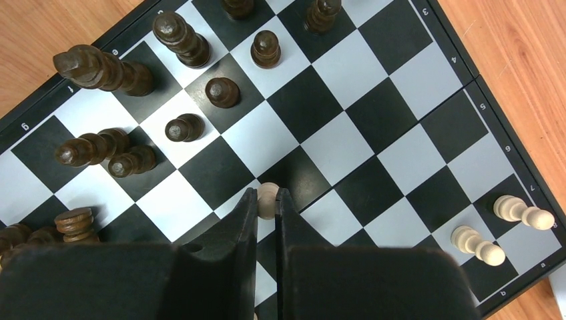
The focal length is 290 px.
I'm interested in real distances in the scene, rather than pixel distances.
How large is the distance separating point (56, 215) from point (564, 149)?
0.32 m

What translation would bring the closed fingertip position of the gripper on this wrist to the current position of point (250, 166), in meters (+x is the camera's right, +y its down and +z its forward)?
(-0.011, -0.015, 0.014)

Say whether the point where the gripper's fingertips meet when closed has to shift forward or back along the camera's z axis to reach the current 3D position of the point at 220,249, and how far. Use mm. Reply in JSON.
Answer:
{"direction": "back", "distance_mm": 78}

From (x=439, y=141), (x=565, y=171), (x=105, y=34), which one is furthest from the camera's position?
(x=565, y=171)

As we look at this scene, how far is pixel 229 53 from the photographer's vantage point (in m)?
0.15

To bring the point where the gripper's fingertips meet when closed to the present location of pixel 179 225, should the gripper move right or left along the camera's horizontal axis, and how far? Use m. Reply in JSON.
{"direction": "left", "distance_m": 0.053}

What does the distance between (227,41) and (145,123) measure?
6.3 centimetres

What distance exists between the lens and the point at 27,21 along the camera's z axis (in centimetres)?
16.0

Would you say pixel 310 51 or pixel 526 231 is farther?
pixel 526 231

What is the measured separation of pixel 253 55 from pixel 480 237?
0.17 meters

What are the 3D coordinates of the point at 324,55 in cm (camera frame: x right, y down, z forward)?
(2.4, -5.7, 15.7)

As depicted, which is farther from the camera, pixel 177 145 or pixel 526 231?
pixel 526 231

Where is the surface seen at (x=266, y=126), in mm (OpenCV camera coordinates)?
(-8, -18, 160)

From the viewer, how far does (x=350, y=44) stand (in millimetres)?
157

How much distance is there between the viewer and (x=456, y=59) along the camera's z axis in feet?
0.53

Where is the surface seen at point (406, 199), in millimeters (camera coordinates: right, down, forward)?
(77, 25, 174)

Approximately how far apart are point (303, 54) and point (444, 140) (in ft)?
0.32

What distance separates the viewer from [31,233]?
15.8 cm

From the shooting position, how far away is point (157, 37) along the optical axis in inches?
4.29

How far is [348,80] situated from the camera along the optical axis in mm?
160

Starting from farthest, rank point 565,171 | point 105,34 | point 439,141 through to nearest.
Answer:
point 565,171
point 439,141
point 105,34

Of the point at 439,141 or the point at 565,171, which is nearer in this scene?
the point at 439,141

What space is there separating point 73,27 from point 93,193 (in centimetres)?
9.5

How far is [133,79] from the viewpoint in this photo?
5.25 inches

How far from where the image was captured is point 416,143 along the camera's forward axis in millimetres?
168

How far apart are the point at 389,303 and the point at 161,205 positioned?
0.16 metres

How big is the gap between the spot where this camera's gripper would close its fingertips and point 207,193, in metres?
0.04
